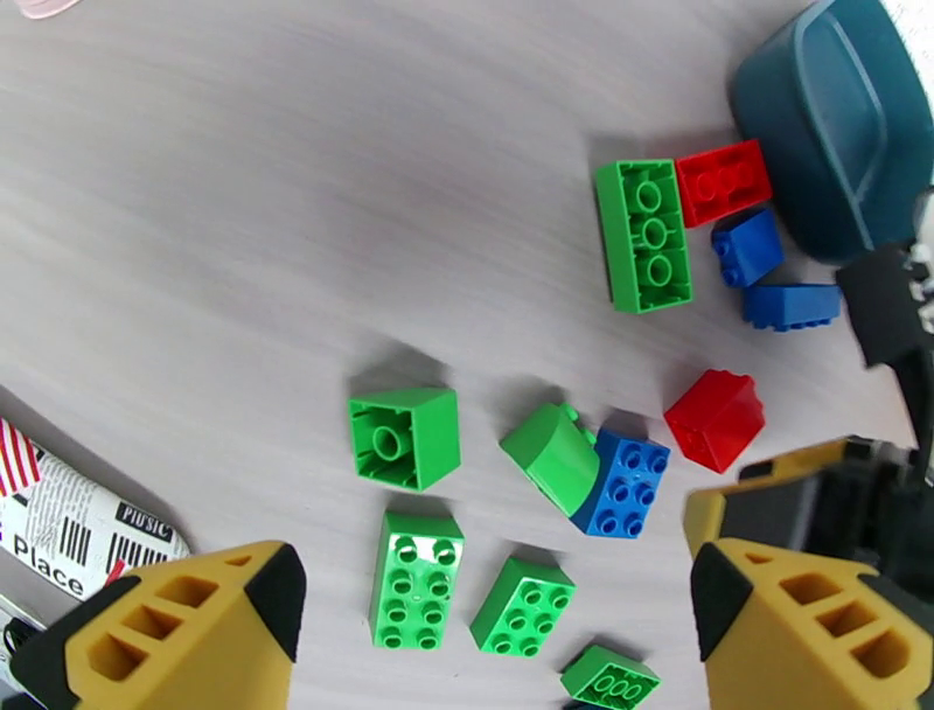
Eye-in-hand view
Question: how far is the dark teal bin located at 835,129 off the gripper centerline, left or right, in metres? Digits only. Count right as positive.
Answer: +0.278

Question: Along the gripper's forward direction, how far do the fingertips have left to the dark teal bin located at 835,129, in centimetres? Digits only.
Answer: 26.2

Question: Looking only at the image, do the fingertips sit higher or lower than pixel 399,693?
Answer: higher

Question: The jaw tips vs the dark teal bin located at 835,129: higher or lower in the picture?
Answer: lower

